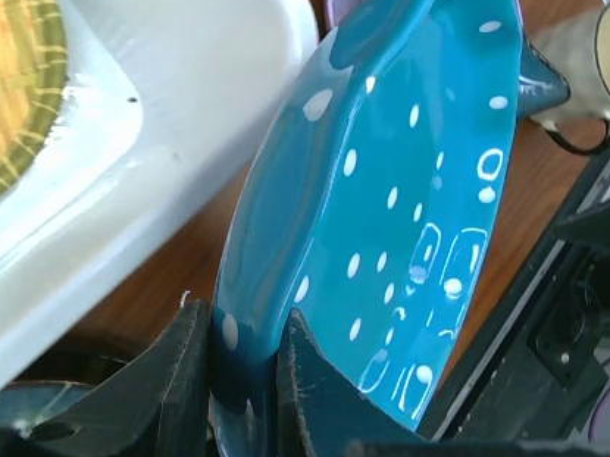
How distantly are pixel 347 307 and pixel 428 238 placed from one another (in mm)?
60

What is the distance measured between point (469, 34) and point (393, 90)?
0.042m

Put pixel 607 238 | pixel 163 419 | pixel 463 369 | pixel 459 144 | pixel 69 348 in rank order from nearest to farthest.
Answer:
pixel 163 419 < pixel 459 144 < pixel 69 348 < pixel 607 238 < pixel 463 369

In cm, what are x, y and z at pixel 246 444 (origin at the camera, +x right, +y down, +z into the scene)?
(-1.3, 4.7, 12.4)

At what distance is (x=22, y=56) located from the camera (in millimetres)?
271

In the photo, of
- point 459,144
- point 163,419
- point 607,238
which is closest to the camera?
point 163,419

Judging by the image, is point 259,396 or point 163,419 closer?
point 163,419

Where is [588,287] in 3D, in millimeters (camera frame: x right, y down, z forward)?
(260, 54, 536)

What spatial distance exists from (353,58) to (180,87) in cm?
18.2

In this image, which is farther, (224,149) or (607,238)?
(607,238)

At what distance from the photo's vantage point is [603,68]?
45.1cm

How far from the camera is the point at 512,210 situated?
1.705ft

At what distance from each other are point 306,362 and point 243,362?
22mm

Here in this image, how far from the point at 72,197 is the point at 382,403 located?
193 mm

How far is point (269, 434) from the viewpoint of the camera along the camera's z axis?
0.118 metres

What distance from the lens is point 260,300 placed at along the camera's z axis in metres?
0.115

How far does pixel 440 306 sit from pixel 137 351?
187mm

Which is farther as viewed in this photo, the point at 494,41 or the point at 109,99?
the point at 109,99

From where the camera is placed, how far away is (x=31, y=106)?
0.891 feet

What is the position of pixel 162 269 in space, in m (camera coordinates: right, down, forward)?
(-0.089, 0.025, 0.352)

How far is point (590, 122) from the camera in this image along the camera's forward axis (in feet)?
1.848

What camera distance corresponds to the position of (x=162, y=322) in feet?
1.154

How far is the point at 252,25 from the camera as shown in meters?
0.221
